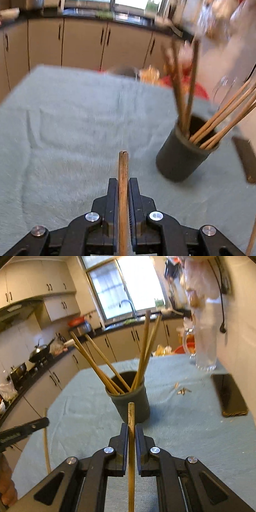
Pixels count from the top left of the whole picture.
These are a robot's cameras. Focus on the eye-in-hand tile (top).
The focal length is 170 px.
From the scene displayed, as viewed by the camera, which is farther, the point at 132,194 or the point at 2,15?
the point at 2,15

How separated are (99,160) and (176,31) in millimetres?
1393

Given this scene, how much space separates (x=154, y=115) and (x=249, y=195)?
31.2 centimetres

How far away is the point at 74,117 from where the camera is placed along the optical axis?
35.7cm

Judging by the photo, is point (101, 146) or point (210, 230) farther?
point (101, 146)

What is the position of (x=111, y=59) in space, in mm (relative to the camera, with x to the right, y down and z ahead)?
(-137, -600, 1411)

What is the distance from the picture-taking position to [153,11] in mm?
1571

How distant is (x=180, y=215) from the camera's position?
249mm

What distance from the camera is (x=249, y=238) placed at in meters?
0.227

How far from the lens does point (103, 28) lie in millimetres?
1222

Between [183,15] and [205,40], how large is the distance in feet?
2.021

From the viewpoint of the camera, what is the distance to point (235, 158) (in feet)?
1.291

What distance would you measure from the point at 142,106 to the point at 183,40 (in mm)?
1133

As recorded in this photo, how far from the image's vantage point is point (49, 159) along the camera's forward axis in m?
0.267

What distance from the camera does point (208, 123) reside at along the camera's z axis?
0.270 meters

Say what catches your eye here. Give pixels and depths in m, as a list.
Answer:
- worktop (64, 143): 0.301 m

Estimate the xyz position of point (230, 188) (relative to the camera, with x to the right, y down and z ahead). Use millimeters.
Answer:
(227, 128, 314)

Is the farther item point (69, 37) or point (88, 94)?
point (69, 37)
